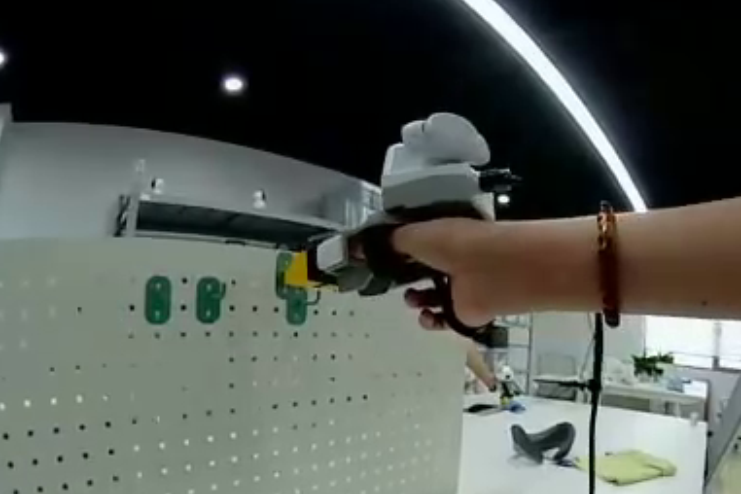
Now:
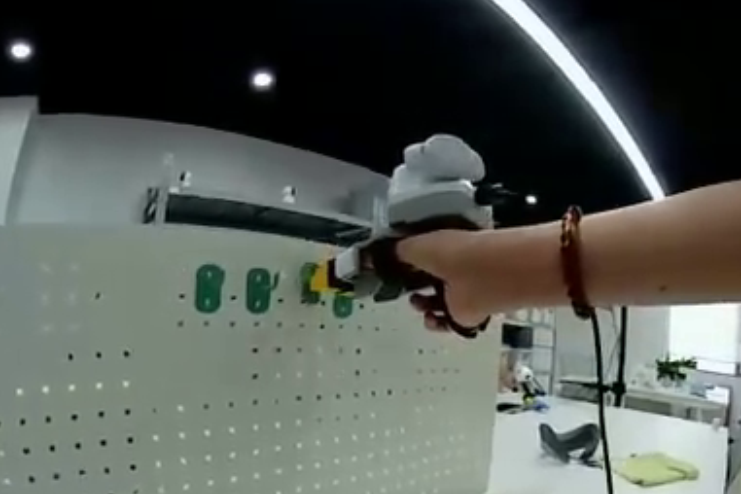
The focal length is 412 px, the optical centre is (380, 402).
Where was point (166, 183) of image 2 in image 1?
[137, 190]
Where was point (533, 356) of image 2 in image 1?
[509, 356]
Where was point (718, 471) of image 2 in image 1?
[696, 467]
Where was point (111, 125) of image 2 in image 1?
[84, 132]
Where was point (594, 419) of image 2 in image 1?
[571, 417]
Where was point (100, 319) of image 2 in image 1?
[54, 334]
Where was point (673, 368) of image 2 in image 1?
[650, 364]
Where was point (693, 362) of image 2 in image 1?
[670, 357]
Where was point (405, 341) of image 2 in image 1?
[365, 346]
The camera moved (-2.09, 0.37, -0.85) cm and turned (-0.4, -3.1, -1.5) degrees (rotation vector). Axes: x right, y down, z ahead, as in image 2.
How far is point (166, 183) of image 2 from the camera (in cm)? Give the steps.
In image 1: (137, 190)
Lens distortion: too large to triangulate
Depth ≈ 173.1 cm
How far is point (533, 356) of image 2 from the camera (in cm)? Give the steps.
In image 1: (509, 356)
Lens distortion: too large to triangulate
Depth ≈ 476.0 cm
